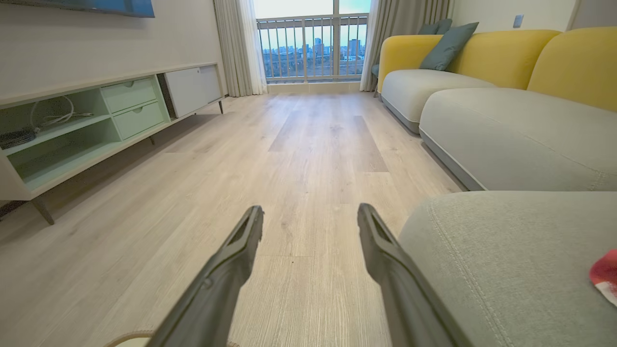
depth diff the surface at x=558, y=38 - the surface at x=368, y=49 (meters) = -2.29
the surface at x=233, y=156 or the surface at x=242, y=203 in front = surface at x=242, y=203
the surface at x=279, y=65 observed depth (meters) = 3.93
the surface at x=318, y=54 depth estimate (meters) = 3.88
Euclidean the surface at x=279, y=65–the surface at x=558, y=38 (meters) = 3.40
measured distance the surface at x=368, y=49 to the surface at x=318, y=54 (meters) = 0.81
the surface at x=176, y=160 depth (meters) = 1.59
